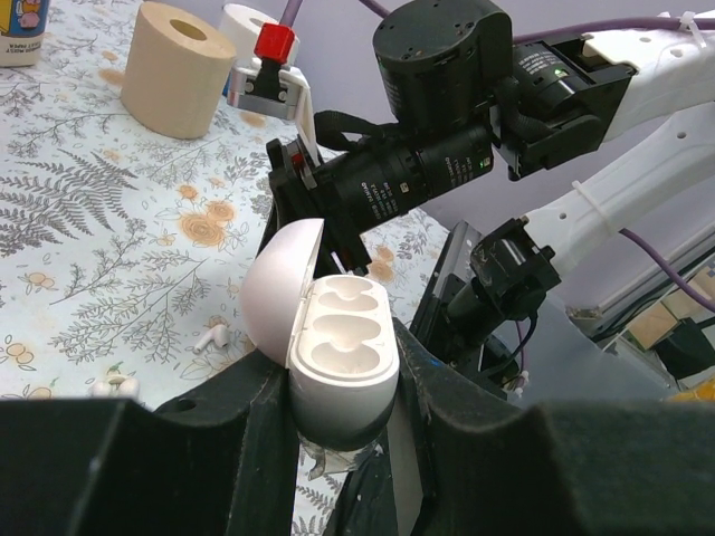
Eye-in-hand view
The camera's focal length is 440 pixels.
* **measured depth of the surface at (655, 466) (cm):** 3.2
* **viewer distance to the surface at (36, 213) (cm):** 34.9
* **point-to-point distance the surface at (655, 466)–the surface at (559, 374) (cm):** 64.6
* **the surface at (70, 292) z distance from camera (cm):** 31.9
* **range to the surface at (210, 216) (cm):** 45.6
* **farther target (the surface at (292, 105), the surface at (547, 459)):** surface at (292, 105)
